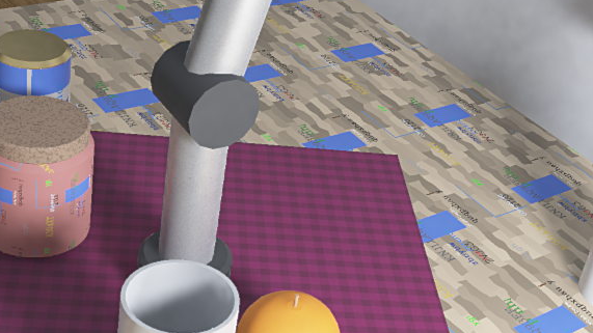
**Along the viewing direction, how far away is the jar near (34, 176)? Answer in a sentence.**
The jar near (34, 176) appears at a camera distance of 0.83 meters.

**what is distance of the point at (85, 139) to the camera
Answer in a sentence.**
The point at (85, 139) sits 0.85 meters from the camera.

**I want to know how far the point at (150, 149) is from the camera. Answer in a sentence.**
The point at (150, 149) sits 1.04 meters from the camera.

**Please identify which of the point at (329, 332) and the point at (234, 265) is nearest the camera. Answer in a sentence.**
Of the point at (329, 332) and the point at (234, 265), the camera is closer to the point at (329, 332).

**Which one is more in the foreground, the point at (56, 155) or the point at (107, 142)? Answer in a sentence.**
Looking at the point at (56, 155) and the point at (107, 142), the camera sits closer to the point at (56, 155).

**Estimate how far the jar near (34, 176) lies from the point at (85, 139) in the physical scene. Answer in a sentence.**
The segment joining the point at (85, 139) and the jar near (34, 176) has a length of 0.05 meters.

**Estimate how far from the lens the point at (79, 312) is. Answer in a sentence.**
The distance from the camera to the point at (79, 312) is 0.84 meters.

